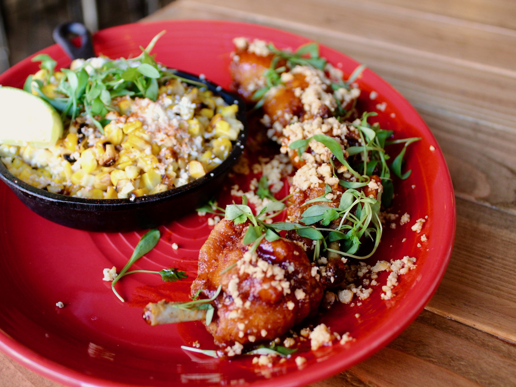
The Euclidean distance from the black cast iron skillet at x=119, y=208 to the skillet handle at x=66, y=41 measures 6.4 in.
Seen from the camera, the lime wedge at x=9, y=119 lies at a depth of 13.9 in.
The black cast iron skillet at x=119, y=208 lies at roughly 13.0 in from the camera.
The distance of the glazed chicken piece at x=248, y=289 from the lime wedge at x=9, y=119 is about 7.0 in.
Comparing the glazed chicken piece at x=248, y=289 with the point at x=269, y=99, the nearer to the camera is the glazed chicken piece at x=248, y=289.
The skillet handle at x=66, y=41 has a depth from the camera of 17.0 in.
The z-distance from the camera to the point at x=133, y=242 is 14.1 in.
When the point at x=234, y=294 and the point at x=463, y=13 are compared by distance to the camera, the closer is the point at x=234, y=294.
